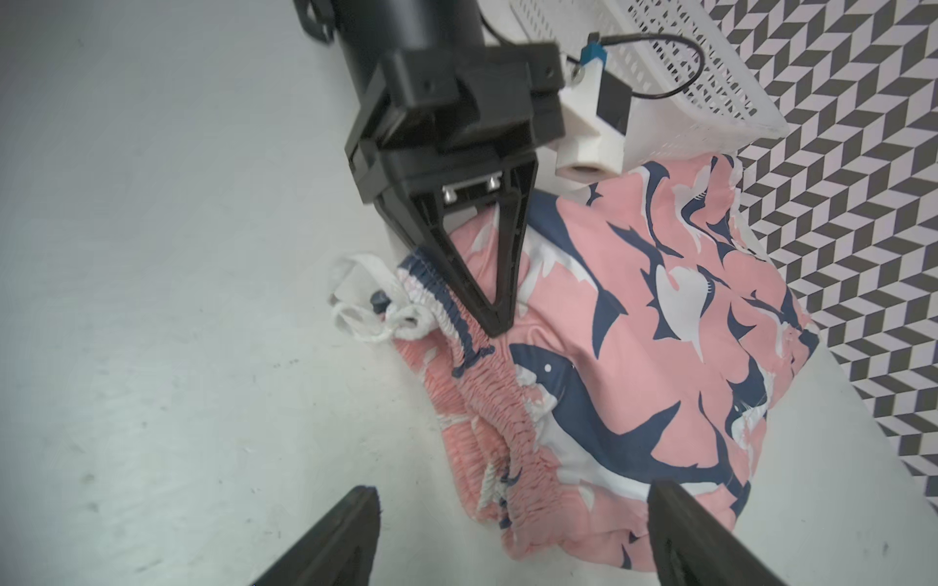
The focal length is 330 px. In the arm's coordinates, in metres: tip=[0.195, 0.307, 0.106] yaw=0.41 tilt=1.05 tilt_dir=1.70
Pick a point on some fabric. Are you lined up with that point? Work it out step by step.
Fabric: pixel (607, 345)
Spot straight below the gripper: (406, 494)
Error right in the image ≈ 0.083 m
Error up in the image ≈ 0.066 m
Image right, in the arm's axes = (cos(yaw), sin(yaw)) = (cos(0.41), sin(0.41)) = (0.917, 0.399)
Image up, in the arm's axes = (-sin(yaw), cos(yaw)) = (-0.399, 0.917)
Move = error right × image right + error up × image up = 0.083 × (0.917, 0.399) + 0.066 × (-0.399, 0.917) = (0.050, 0.094) m
Goal = tip + move = (0.195, 0.307) + (0.050, 0.094) = (0.245, 0.401) m
Distance to move = √(0.050² + 0.094²) = 0.106 m
Lined up (within 0.02 m)? 0.106 ≥ 0.02, so no
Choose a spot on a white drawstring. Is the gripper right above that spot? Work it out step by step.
White drawstring: pixel (408, 322)
Spot straight below the gripper: (406, 494)
Error right in the image ≈ -0.018 m
Error up in the image ≈ 0.068 m
Image right, in the arm's axes = (cos(yaw), sin(yaw)) = (cos(0.41), sin(0.41)) = (0.917, 0.399)
Image up, in the arm's axes = (-sin(yaw), cos(yaw)) = (-0.399, 0.917)
Move = error right × image right + error up × image up = -0.018 × (0.917, 0.399) + 0.068 × (-0.399, 0.917) = (-0.044, 0.055) m
Goal = tip + move = (0.195, 0.307) + (-0.044, 0.055) = (0.151, 0.362) m
Distance to move = √((-0.044)² + 0.055²) = 0.070 m
Lined up (within 0.02 m)? 0.070 ≥ 0.02, so no
